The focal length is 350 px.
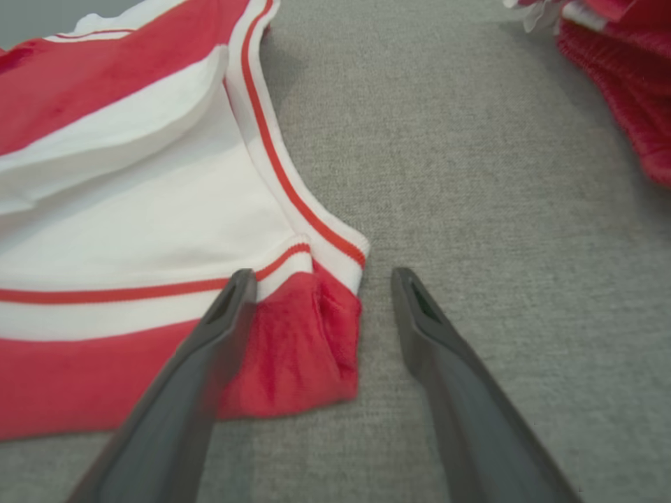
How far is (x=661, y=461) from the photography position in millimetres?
78

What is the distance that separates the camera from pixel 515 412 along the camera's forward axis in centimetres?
6.6

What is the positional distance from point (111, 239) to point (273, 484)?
0.088 metres

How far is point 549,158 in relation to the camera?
0.128m

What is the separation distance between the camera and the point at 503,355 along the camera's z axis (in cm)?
9.2

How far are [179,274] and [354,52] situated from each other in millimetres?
151

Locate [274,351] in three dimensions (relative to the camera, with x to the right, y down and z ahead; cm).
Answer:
(-1.6, 2.7, 9.1)

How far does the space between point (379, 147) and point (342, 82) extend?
0.169ft

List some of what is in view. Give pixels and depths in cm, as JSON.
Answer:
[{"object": "crumpled red cloth", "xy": [667, 98], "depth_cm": 11.2}]

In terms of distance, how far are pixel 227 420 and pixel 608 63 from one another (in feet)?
0.610

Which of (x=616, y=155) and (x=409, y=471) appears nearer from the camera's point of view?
(x=409, y=471)

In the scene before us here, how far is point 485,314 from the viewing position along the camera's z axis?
98 millimetres

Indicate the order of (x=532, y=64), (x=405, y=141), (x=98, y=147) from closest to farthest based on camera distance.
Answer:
(x=98, y=147)
(x=405, y=141)
(x=532, y=64)

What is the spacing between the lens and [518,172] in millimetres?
125

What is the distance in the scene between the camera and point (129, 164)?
11.5 centimetres

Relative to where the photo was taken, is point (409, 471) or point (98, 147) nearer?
point (409, 471)

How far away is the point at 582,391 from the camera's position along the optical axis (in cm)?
8.7

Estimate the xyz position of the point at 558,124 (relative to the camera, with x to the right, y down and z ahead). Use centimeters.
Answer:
(8.6, -4.9, 13.8)
